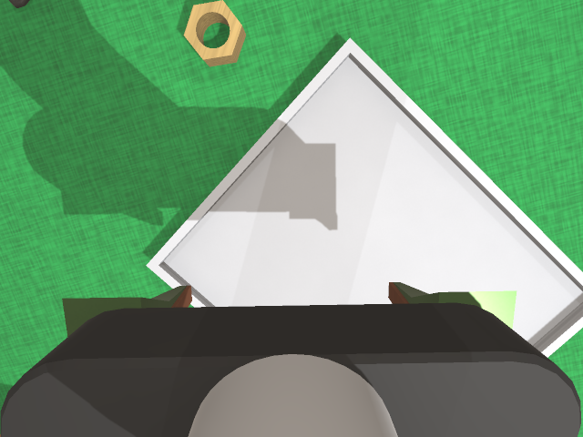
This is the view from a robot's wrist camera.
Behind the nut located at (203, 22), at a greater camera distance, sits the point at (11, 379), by 4.3 centimetres.
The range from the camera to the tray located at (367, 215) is 19.8 centimetres.
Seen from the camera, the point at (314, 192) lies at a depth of 19.7 centimetres.
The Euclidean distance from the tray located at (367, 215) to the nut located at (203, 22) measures 13.3 centimetres.
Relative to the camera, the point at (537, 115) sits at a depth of 19.1 centimetres.
